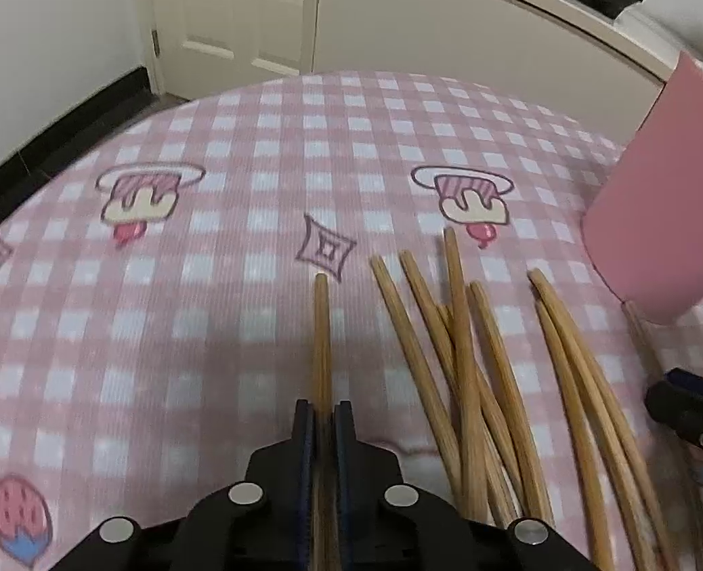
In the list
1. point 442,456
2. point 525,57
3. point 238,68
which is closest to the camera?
point 442,456

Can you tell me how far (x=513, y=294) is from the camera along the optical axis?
0.16 m

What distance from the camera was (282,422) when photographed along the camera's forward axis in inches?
4.83

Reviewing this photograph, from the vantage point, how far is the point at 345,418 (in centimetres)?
10.6

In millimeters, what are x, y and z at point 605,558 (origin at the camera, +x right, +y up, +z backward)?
(89, -91, -101)

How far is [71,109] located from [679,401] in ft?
5.34

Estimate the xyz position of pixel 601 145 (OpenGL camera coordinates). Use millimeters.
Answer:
(180, 102, -251)

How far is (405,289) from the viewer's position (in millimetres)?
157

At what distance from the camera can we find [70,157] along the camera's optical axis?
1137 mm

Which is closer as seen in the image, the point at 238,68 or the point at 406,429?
the point at 406,429

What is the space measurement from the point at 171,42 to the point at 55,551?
152.0 cm

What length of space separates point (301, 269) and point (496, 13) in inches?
13.60

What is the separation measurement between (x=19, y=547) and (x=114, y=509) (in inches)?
1.61

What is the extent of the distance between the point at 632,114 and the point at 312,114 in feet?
1.06

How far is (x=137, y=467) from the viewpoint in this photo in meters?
0.11

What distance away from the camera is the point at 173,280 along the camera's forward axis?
14.5 centimetres

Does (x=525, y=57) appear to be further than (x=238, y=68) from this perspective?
No

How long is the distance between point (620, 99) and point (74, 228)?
1.451 ft

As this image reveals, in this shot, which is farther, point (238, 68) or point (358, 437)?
point (238, 68)

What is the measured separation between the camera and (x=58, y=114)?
42.95 inches

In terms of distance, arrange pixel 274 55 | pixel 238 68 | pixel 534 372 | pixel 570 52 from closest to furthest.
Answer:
pixel 534 372 → pixel 570 52 → pixel 274 55 → pixel 238 68

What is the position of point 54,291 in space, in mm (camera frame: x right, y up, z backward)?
(-116, -1, -135)

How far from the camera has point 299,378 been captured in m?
0.13
